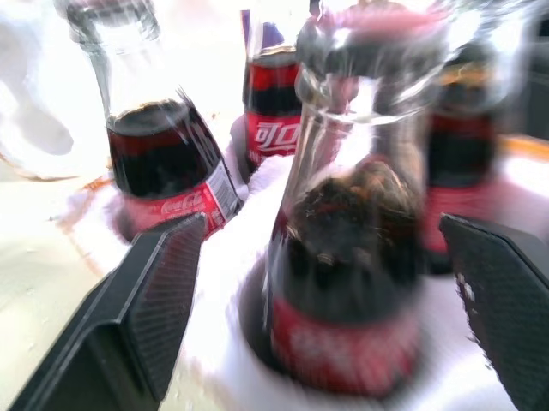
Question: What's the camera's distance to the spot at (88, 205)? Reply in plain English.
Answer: The camera is 179 mm from the spot at (88, 205).

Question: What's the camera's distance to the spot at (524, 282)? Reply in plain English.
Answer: The camera is 65 mm from the spot at (524, 282).

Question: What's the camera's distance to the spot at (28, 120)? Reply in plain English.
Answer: The camera is 319 mm from the spot at (28, 120).

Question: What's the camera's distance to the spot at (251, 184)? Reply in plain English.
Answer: The camera is 187 mm from the spot at (251, 184).

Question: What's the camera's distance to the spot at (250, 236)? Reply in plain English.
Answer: The camera is 155 mm from the spot at (250, 236).

